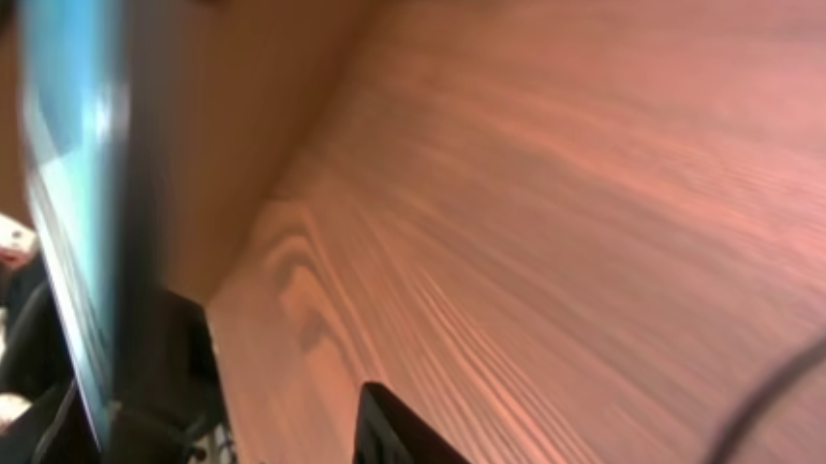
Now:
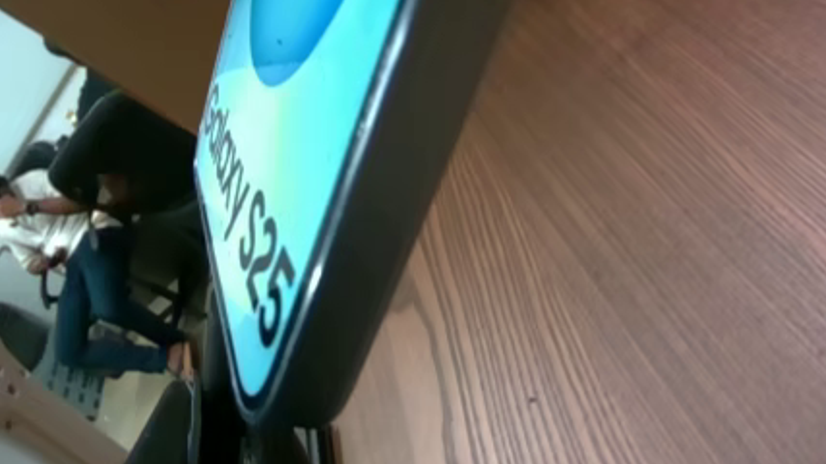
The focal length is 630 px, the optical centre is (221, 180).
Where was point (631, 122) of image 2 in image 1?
[437, 130]
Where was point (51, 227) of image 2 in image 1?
hidden
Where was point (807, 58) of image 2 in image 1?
[519, 46]
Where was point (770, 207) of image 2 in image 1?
[524, 139]
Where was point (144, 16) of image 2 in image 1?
hidden
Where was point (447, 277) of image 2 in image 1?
[344, 299]
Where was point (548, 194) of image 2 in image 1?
[398, 202]
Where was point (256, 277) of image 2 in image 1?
moved
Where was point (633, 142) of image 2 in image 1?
[441, 141]
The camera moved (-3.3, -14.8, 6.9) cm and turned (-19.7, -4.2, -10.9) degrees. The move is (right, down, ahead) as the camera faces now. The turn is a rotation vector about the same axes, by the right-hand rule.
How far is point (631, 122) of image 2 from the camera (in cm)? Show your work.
Match in image 1: (437, 130)
Lens distortion: small
Corrected for the turn = (437, 130) rotated by (19.7, 4.2, 10.9) degrees = (539, -54)
Disparity in y = -54 - 122 = -176 px
Pixels from centre = -54 - 180 = -234 px
Depth = (focal length * move down - pixels from centre * move ahead) / disparity = (630 * (-14.8) - (-234) * 6.9) / (-176) = (-9324 - (-1614.6)) / (-176) = -7709.4 / (-176) = 43.8 cm
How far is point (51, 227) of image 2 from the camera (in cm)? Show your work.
Match in image 1: hidden, so can't triangulate
Depth by eye: about 244.9 cm
